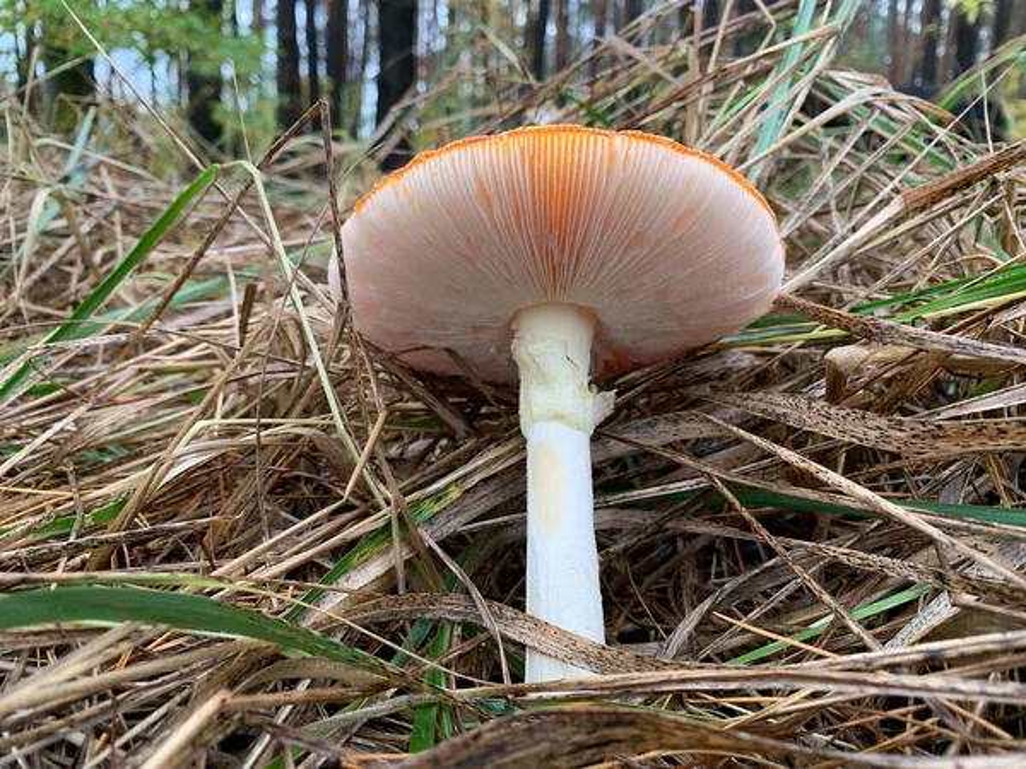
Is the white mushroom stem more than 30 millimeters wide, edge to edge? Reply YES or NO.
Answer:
NO
